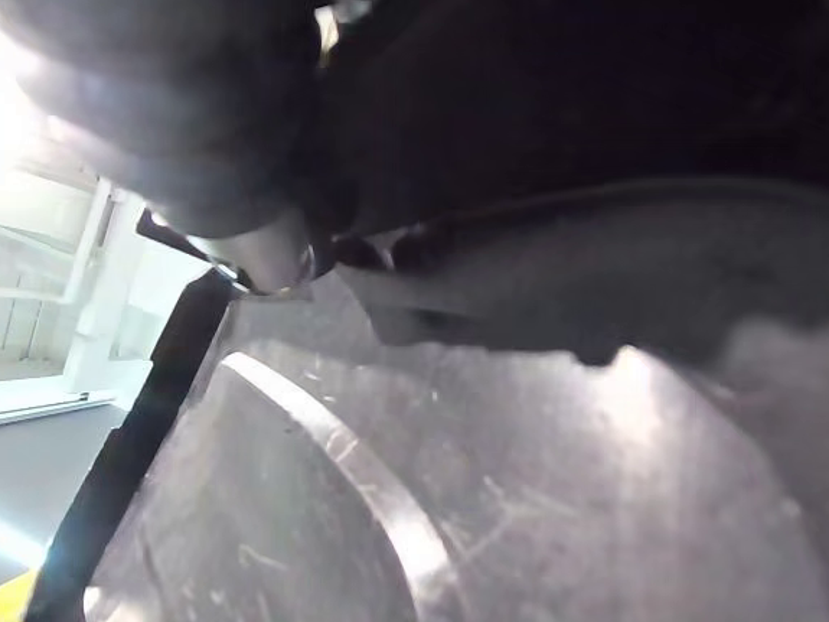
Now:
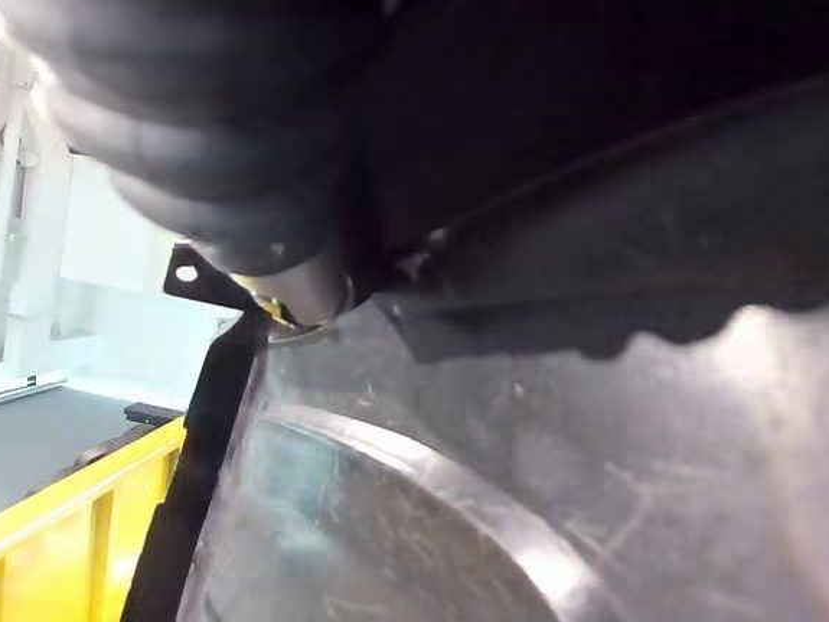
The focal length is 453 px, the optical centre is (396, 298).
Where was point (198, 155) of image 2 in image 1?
moved
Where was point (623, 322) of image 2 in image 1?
moved
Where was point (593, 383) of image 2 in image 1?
moved
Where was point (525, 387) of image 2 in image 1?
moved
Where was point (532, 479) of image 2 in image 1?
moved
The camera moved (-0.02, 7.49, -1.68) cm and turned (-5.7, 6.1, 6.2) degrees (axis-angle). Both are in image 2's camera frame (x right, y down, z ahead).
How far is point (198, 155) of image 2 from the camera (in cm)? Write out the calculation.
Same point in image 1: it moved, so can't triangulate
Estimated depth ≈ 6.9 cm
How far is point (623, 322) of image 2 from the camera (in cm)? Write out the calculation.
Same point in image 1: it moved, so can't triangulate
Estimated depth ≈ 8.0 cm
